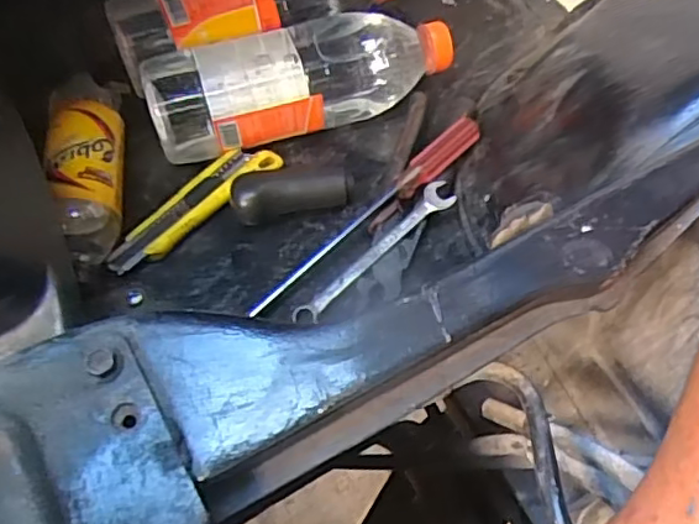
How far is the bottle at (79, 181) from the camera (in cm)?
54.0
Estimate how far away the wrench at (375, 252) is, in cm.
51.9
